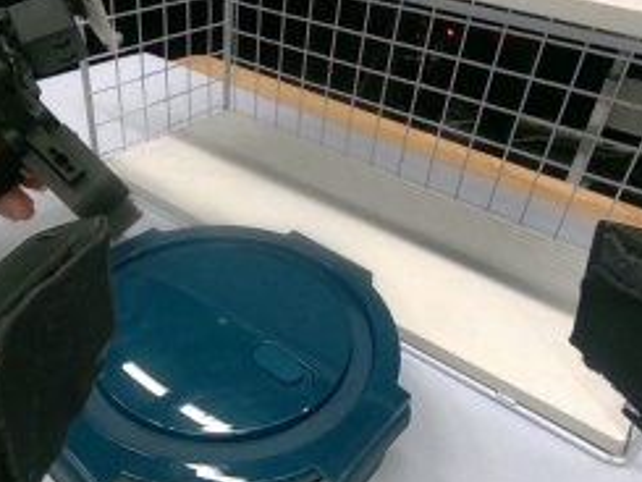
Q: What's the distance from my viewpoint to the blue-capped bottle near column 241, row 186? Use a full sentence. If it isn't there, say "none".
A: none
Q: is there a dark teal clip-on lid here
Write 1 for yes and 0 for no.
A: 1
